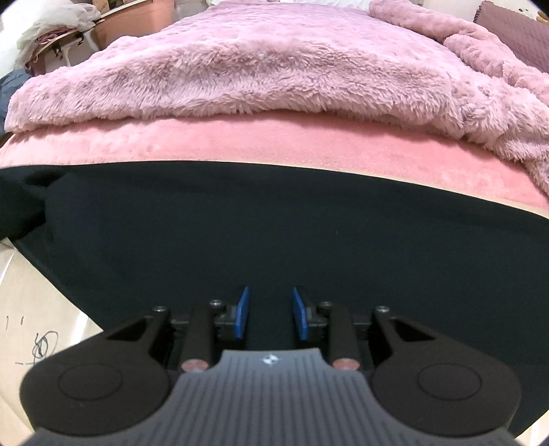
Of the two, the point at (249,133) and the black pants near (274,223), the one nearest the camera is the black pants near (274,223).
The distance from the camera to the point at (125,327) is 2.9 inches.
From the lens, the point at (296,276) is about 6.5 inches away.
